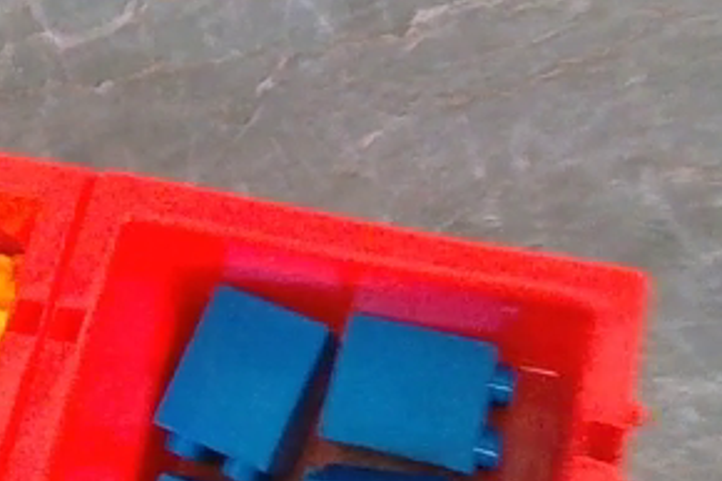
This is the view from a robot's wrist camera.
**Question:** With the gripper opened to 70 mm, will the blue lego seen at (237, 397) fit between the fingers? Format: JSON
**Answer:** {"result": true}

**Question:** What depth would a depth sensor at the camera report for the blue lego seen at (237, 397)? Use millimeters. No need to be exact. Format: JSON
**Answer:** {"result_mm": 238}

